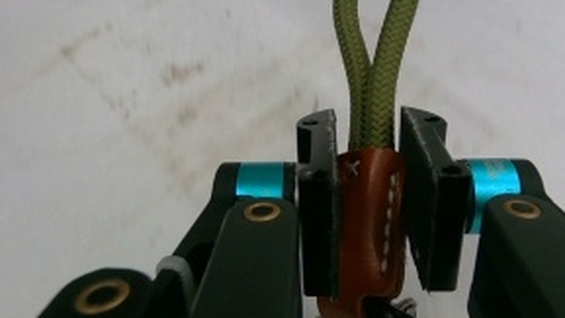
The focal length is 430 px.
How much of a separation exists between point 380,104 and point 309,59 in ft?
0.343

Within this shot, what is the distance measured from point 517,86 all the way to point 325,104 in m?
0.081

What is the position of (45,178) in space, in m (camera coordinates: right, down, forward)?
(-0.101, 0.009, 0.195)

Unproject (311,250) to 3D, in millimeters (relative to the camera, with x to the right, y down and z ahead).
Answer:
(6, 19, 88)

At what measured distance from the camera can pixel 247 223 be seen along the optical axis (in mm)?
73

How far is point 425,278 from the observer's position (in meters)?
0.088

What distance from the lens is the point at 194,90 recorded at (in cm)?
20.7

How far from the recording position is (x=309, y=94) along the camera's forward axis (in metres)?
0.190

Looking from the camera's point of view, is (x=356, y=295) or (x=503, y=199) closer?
(x=503, y=199)

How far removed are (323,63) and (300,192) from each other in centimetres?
12.7

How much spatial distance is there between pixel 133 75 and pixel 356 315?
6.89 inches

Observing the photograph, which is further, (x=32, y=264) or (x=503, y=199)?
(x=32, y=264)

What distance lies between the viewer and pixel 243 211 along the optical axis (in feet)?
0.250

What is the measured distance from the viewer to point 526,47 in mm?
178

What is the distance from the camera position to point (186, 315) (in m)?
0.070

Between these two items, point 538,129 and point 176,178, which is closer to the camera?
point 538,129

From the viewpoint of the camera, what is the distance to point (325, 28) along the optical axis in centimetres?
21.4

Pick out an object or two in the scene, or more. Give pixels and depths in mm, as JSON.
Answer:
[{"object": "brown stitched leather keychain", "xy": [370, 229], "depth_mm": 97}]
